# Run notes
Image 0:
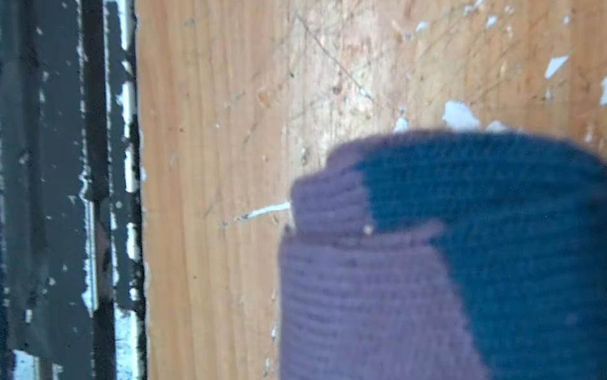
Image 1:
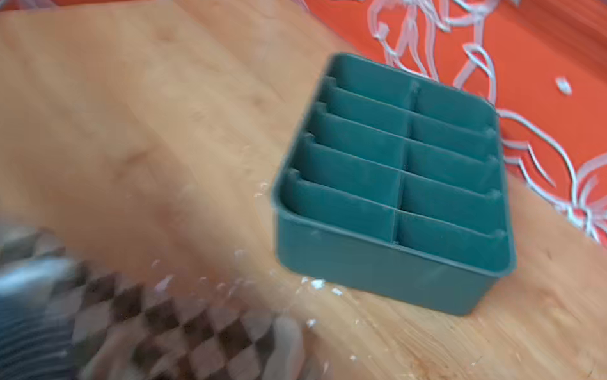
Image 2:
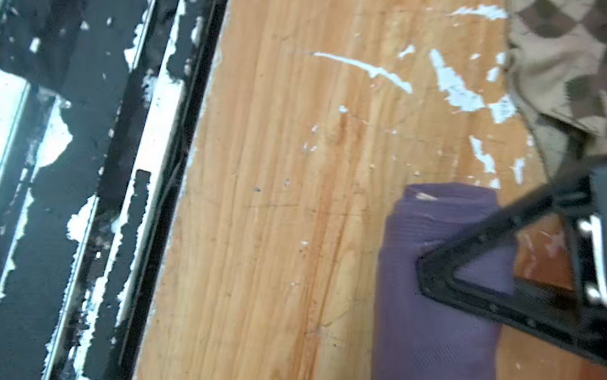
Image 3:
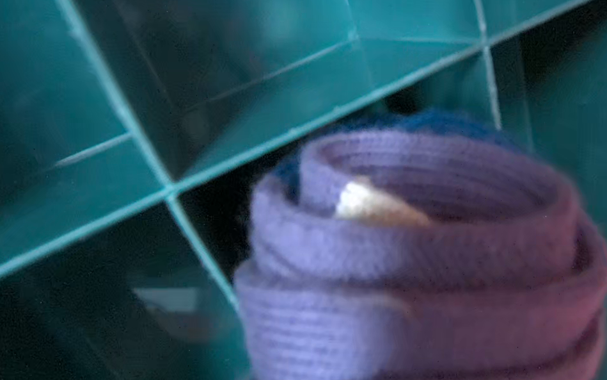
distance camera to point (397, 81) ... 76 mm
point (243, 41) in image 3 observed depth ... 119 mm
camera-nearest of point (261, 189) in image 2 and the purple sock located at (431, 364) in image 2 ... The purple sock located at (431, 364) in image 2
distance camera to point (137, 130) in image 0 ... 154 mm
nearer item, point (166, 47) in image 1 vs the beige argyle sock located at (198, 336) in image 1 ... The beige argyle sock located at (198, 336) in image 1
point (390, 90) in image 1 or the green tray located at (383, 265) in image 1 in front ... The green tray located at (383, 265) in image 1
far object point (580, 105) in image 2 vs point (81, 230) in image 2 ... Point (580, 105) in image 2
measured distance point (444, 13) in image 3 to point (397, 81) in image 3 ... 22 mm
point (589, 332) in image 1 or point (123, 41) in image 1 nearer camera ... Point (589, 332) in image 1
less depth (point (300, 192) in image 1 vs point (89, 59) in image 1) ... Point (300, 192) in image 1
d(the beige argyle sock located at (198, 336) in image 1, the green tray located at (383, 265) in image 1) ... 167 mm
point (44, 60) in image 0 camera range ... 173 mm
